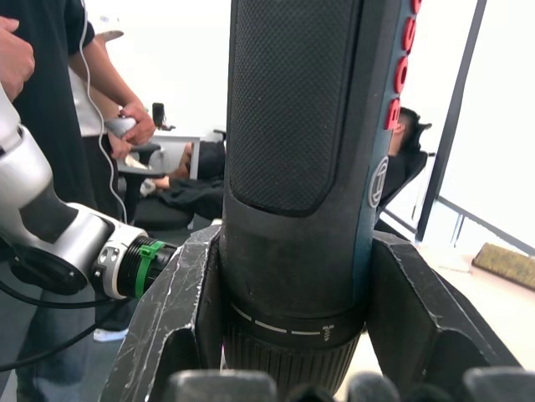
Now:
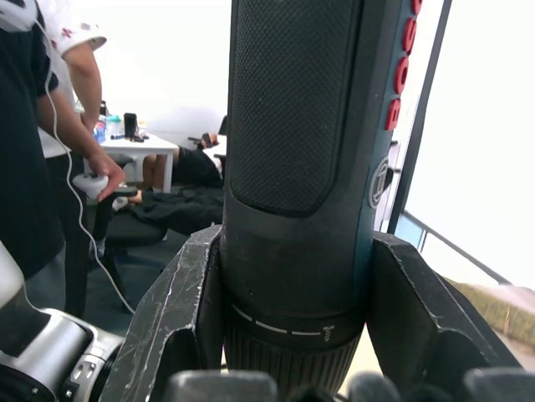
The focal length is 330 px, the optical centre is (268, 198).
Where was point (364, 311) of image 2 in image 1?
on the gripper
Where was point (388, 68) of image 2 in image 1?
on the gripper
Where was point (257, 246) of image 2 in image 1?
on the gripper
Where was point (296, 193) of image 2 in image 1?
moved
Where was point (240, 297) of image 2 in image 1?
on the gripper
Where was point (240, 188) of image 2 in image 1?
on the gripper
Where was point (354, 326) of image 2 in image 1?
on the gripper
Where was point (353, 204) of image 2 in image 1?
on the gripper
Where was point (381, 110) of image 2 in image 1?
on the gripper
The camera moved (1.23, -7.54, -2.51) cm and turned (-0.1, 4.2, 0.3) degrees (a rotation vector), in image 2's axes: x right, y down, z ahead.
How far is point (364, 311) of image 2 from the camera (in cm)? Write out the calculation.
Same point in image 1: it moves with the camera, so can't triangulate
Depth ≈ 8.2 cm
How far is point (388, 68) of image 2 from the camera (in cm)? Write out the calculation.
Same point in image 1: it moves with the camera, so can't triangulate
Depth ≈ 5.9 cm
